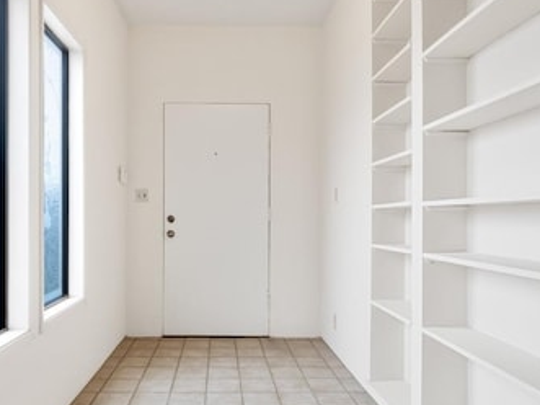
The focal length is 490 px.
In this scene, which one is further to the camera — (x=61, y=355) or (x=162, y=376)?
(x=162, y=376)

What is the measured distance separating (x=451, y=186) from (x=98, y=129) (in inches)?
87.9

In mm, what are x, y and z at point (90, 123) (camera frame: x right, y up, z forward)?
(-1142, 498, 3062)

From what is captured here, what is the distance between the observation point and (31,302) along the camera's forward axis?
2.03 m

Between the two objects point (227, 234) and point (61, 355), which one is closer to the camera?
point (61, 355)

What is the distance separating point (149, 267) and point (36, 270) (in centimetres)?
211

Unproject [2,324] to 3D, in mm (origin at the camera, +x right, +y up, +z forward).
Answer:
(-1128, -512, 1972)

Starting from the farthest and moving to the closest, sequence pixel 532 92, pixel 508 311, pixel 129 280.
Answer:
pixel 129 280 → pixel 508 311 → pixel 532 92

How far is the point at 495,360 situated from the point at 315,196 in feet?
8.91

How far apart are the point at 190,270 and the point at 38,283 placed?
2142 mm

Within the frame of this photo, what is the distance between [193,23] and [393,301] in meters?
2.81

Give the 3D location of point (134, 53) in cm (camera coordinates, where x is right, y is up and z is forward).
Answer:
(-118, 128, 422)

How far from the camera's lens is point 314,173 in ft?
14.2

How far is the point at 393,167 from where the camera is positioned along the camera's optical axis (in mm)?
2912

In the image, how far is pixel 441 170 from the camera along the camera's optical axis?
2182 mm

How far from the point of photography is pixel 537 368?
5.33 feet

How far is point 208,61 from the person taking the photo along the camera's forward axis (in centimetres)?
426

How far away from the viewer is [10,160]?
2.02 meters

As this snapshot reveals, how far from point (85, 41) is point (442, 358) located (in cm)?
262

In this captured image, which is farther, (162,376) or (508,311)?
(162,376)

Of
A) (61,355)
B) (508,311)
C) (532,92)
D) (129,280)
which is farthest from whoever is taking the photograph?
(129,280)

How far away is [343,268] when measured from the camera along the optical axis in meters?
3.54

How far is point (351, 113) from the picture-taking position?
11.1ft
